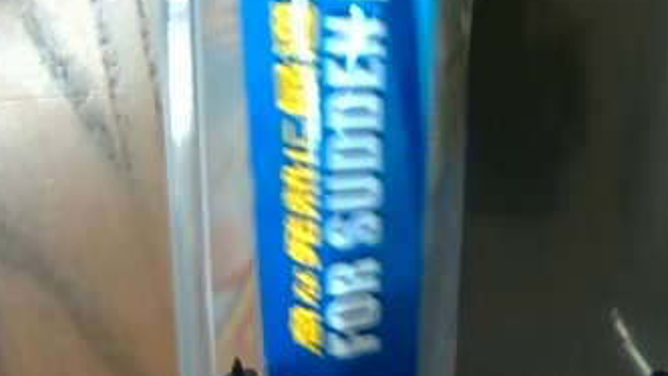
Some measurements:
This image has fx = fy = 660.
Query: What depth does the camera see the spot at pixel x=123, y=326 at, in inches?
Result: 9 inches
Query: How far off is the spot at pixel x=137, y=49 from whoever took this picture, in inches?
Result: 7 inches
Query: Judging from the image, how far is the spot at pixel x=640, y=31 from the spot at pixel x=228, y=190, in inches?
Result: 5 inches
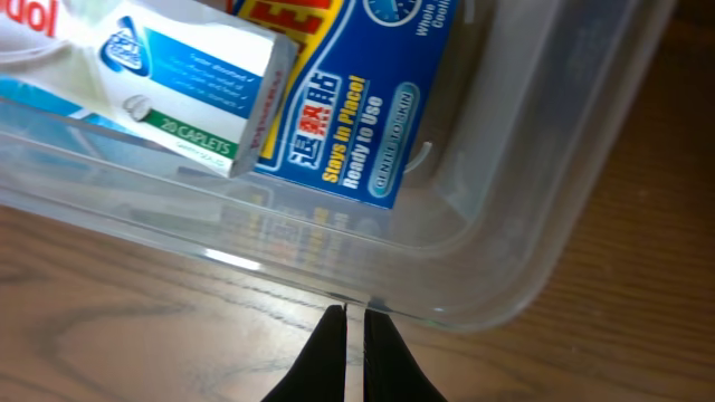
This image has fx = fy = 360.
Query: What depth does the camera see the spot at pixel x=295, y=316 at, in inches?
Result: 8 inches
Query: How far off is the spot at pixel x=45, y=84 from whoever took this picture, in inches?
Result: 4 inches
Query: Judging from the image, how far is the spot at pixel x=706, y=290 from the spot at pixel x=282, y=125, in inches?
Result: 9 inches
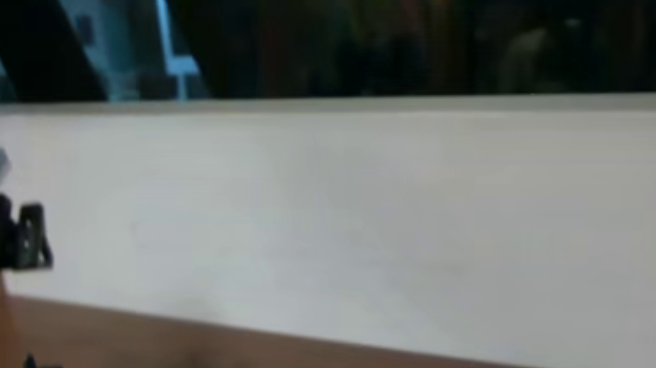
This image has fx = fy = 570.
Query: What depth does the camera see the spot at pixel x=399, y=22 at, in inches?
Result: 31 inches
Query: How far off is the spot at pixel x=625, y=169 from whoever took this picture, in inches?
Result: 27 inches
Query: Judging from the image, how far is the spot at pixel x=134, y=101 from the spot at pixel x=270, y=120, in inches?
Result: 11 inches
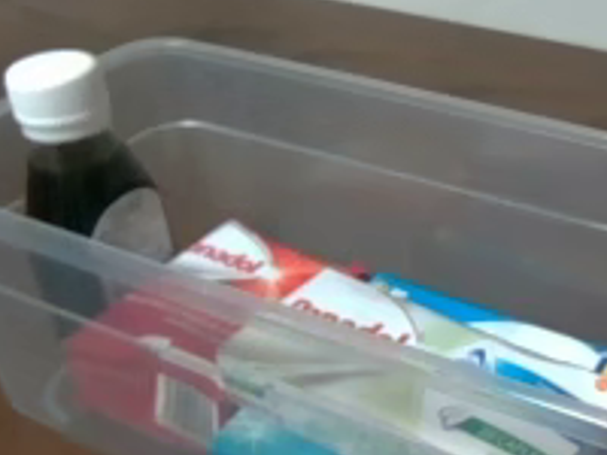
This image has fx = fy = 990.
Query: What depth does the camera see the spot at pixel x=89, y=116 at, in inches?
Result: 14 inches
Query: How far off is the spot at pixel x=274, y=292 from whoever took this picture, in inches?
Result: 14 inches
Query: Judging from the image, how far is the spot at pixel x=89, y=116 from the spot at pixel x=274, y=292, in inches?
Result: 3 inches
